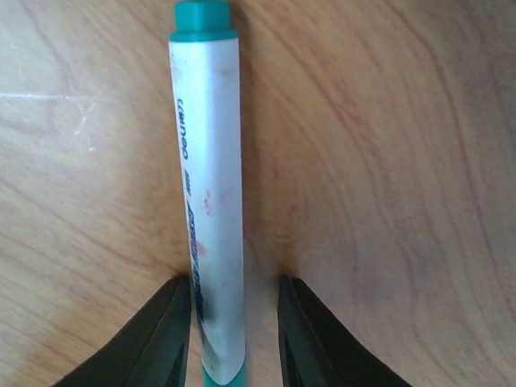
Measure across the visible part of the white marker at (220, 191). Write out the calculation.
True size ≈ 1.2 cm
Edge pixels: (184, 193), (241, 191)
Size in the image = √((241 − 184)² + (193 − 191)²) = 57 px
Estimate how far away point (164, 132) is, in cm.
7.8
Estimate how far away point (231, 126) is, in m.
0.068
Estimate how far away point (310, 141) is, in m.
0.079
